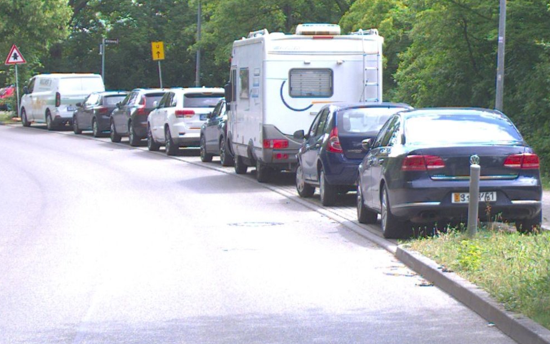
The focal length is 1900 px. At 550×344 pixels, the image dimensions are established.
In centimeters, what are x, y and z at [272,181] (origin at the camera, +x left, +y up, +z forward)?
(5, -18, 3582)

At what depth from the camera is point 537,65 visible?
36.9 metres

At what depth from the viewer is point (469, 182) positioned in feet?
67.6

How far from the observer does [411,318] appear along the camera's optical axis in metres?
14.2

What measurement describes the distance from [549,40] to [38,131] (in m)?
31.5

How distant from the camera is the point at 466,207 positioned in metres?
20.7

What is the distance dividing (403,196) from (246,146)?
18.3 meters

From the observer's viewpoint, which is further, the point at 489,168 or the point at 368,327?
the point at 489,168

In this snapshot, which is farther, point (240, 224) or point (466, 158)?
point (240, 224)

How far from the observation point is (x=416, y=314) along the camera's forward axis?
566 inches

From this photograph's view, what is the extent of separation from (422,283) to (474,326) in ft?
10.9

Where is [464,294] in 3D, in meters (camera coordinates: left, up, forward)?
(-1.57, -1.01, 15.71)

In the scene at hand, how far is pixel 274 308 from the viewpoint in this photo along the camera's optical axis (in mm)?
14926

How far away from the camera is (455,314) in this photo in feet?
47.0

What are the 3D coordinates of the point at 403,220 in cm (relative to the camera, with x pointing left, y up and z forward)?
(-146, -55, 2151)

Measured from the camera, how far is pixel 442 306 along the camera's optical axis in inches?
586

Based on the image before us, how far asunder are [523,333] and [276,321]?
2168mm

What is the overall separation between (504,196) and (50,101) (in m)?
49.3

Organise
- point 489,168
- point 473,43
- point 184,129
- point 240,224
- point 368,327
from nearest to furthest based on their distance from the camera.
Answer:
point 368,327 < point 489,168 < point 240,224 < point 473,43 < point 184,129

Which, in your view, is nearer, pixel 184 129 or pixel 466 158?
pixel 466 158

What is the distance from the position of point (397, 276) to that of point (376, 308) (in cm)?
263

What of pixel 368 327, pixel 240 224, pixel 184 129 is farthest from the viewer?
pixel 184 129

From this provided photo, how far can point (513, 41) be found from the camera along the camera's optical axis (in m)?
41.3
